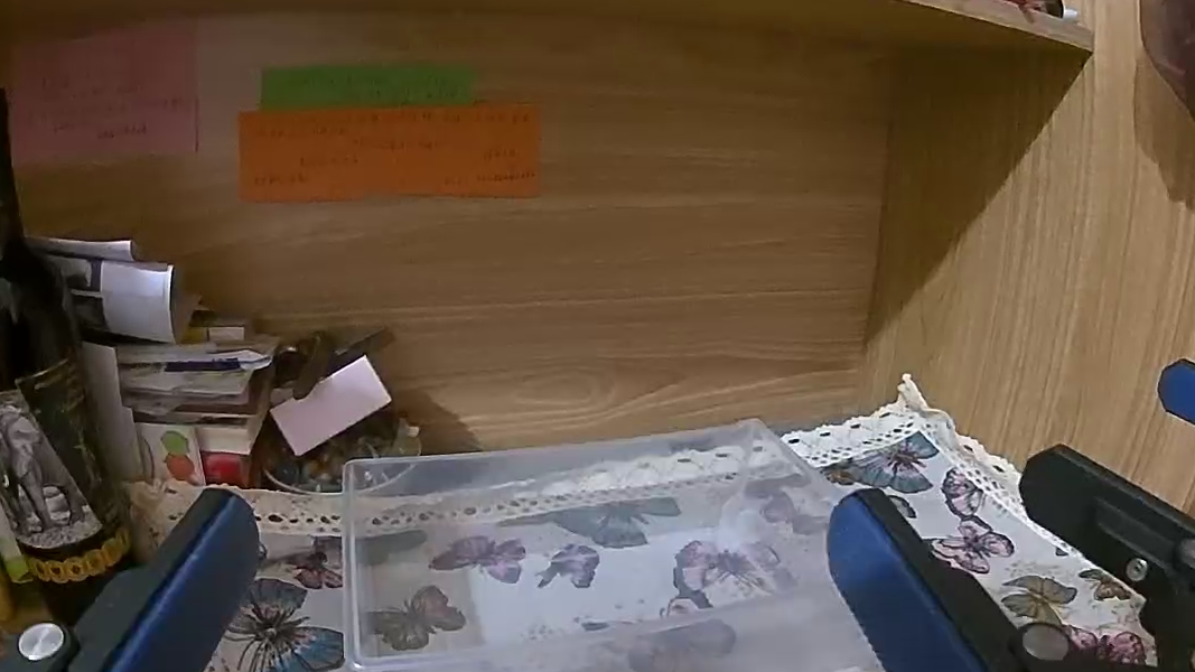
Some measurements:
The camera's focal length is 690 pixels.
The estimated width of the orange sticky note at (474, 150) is 2.3 inches.
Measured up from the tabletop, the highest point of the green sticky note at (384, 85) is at 10.5 inches.
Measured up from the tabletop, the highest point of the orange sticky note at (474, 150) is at 9.2 inches.
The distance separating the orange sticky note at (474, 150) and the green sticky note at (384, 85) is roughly 3.0 inches.
